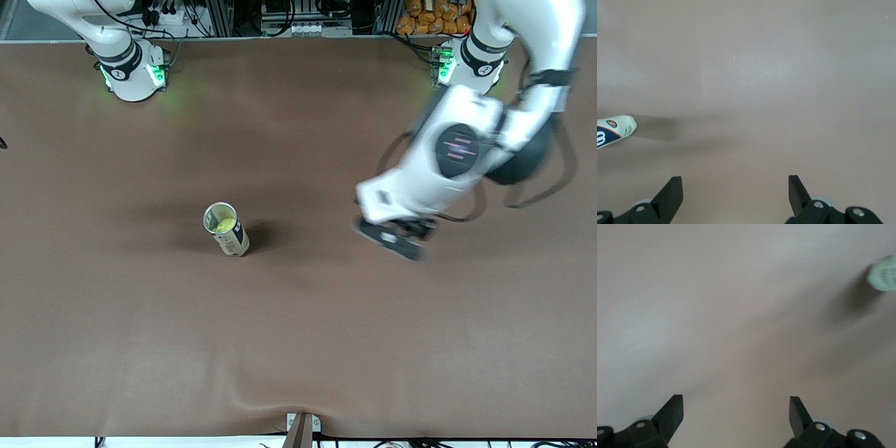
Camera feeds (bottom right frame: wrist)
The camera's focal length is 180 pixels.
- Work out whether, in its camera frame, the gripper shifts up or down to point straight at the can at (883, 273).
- up
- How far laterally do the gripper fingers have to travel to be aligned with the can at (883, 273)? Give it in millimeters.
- 308 millimeters to the right
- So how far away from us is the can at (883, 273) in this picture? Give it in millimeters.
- approx. 396 millimeters
